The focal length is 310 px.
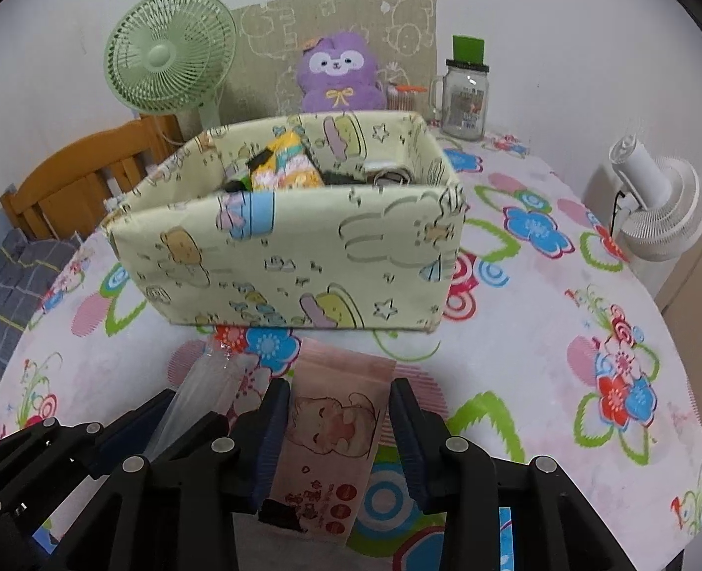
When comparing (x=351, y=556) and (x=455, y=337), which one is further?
(x=455, y=337)

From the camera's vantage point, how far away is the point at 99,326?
0.205 m

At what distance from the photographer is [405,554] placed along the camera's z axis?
97 millimetres

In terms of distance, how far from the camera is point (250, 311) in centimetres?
17.5

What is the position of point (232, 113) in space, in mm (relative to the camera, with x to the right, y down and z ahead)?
(-246, -374, 544)

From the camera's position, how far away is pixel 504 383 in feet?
0.515

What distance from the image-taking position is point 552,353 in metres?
0.167

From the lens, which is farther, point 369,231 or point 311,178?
point 311,178

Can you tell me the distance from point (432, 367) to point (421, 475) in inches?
4.18

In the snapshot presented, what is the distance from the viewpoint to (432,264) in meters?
0.144

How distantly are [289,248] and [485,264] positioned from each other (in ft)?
0.535

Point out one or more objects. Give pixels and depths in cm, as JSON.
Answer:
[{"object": "tablecloth", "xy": [564, 317], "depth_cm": 18.7}]

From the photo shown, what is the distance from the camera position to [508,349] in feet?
0.567

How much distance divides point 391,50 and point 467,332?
0.547m

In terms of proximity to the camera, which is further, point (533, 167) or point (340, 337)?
point (533, 167)

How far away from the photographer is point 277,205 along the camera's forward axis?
0.400ft

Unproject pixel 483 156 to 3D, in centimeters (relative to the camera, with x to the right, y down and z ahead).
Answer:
(19.6, -19.4, 39.5)

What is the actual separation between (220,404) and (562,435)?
0.604 feet
